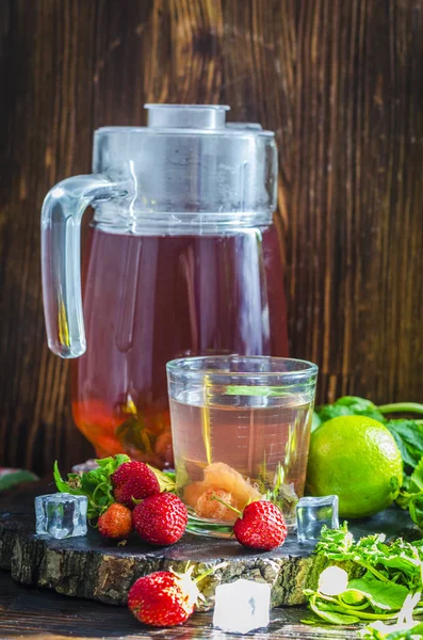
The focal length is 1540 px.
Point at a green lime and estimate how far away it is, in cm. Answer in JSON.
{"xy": [355, 465], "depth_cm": 87.6}
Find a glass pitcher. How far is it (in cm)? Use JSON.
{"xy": [160, 268], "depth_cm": 91.2}
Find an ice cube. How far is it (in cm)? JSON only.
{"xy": [242, 606], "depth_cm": 75.3}
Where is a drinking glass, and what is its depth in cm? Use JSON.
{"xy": [240, 434], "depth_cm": 83.1}
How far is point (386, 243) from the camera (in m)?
1.064
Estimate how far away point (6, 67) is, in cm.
106.4
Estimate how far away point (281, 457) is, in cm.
83.9
